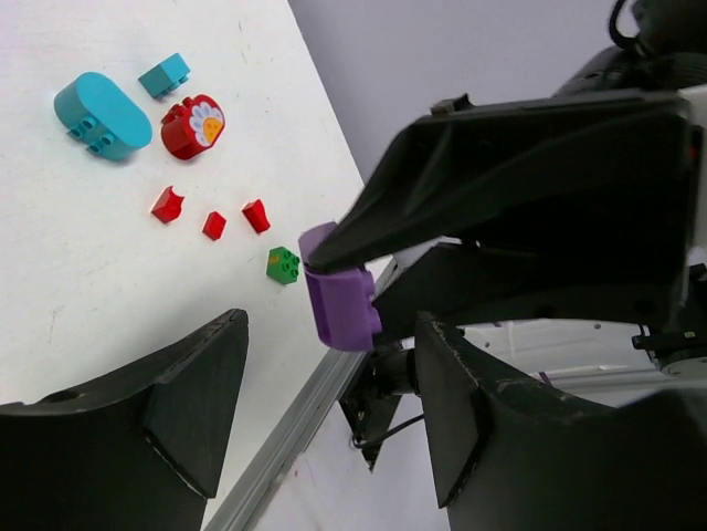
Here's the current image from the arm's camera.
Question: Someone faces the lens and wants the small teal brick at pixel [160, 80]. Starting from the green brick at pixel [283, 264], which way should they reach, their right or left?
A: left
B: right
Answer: B

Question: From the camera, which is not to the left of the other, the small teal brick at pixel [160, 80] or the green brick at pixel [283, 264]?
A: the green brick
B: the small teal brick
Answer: A

